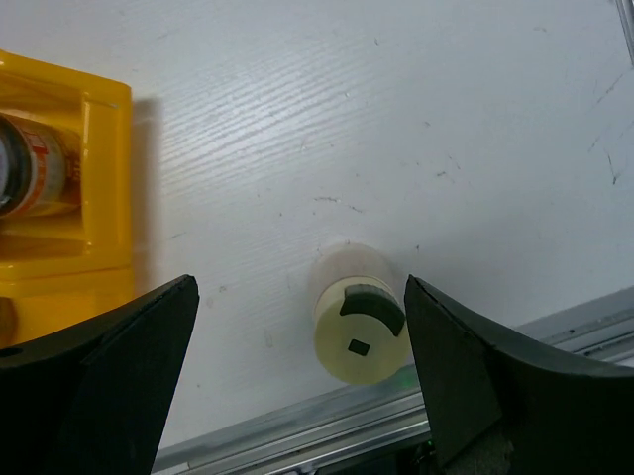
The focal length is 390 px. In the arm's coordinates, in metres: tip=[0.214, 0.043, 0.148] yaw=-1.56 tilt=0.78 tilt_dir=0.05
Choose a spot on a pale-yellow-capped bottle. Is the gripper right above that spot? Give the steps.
Pale-yellow-capped bottle: at (359, 327)
Going straight down, the gripper lands at: (315, 244)
Error right in the image ≈ 0.025 m
Error up in the image ≈ -0.026 m
Image right, in the arm's axes = (cos(yaw), sin(yaw)) = (cos(-1.56), sin(-1.56)) = (0.011, -1.000)
Image up, in the arm's axes = (-sin(yaw), cos(yaw)) = (1.000, 0.011)
Move = error right × image right + error up × image up = 0.025 × (0.011, -1.000) + (-0.026) × (1.000, 0.011) = (-0.026, -0.025) m
New position = tip + move = (0.214, 0.043) + (-0.026, -0.025) = (0.188, 0.018) m
Distance to move = √((-0.026)² + (-0.025)²) = 0.036 m
Lined up (within 0.02 m)? 0.036 ≥ 0.02, so no
